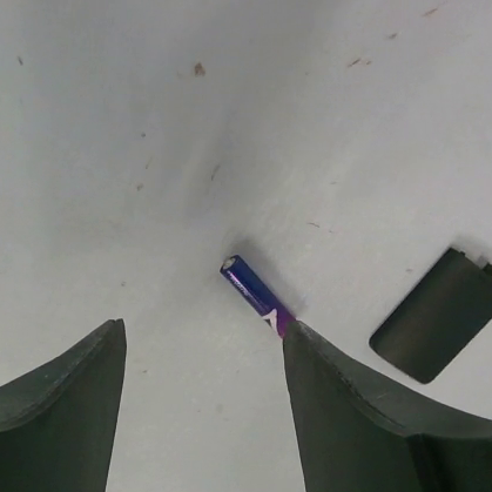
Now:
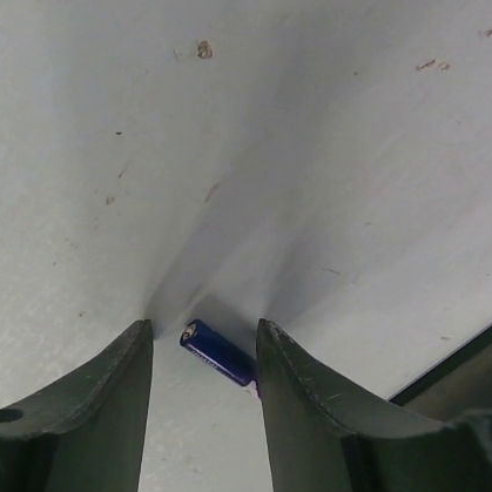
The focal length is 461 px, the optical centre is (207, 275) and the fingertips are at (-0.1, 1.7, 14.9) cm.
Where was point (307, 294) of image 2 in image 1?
[298, 244]
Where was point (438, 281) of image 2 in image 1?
[395, 223]
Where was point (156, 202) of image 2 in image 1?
[175, 184]
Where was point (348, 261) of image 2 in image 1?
[324, 215]
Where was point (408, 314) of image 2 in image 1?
[377, 253]
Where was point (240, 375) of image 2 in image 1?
[263, 303]
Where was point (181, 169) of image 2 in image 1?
[191, 157]
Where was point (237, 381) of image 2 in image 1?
[260, 309]
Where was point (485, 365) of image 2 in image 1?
[444, 287]
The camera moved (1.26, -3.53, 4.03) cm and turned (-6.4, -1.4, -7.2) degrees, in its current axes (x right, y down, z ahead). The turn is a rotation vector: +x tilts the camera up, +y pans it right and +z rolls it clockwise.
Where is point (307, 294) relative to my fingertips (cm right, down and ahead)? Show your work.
Same point in image 1: (298, 244)
Lens distortion: small
Without the rotation = (298, 244) rotated by (6.4, 1.4, 7.2) degrees = (317, 204)
Shift in y = 204 - 294 = -90 px
Pixels from centre = 204 - 275 = -71 px
Depth = (focal length * move down - pixels from centre * move ahead) / shift = (461 * (-3.53) - (-71) * 4.03) / (-90) = (-1627.33 - (-286.13)) / (-90) = -1341.2 / (-90) = 14.9 cm
Right of the camera = (x - centre x) * depth / focal length = (307 - 207) * 14.9 / 461 = 3.2 cm
Down from the camera = (y - centre y) * depth / focal length = (294 - 275) * 14.9 / 461 = 0.6 cm
From the fingertips = (right, down, depth) - fingertips = (3.2, 0.6, 14.9) - (-0.1, 1.7, 14.9) = (3.3, -1.1, 0.0) cm
Between the fingers? maybe
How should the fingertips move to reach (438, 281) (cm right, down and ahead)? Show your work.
Same point in image 1: (395, 223)
Lens distortion: small
Without the rotation = (395, 223) rotated by (6.4, 1.4, 7.2) degrees = (420, 195)
Shift in y = 195 - 281 = -86 px
Pixels from centre = 195 - 275 = -80 px
Depth = (focal length * move down - pixels from centre * move ahead) / shift = (461 * (-3.53) - (-80) * 4.03) / (-86) = (-1627.33 - (-322.4)) / (-86) = -1304.93 / (-86) = 15.2 cm
Right of the camera = (x - centre x) * depth / focal length = (438 - 207) * 15.2 / 461 = 7.6 cm
Down from the camera = (y - centre y) * depth / focal length = (281 - 275) * 15.2 / 461 = 0.2 cm
From the fingertips = (right, down, depth) - fingertips = (7.6, 0.2, 15.2) - (-0.1, 1.7, 14.9) = (7.7, -1.5, 0.3) cm
Between the fingers? no
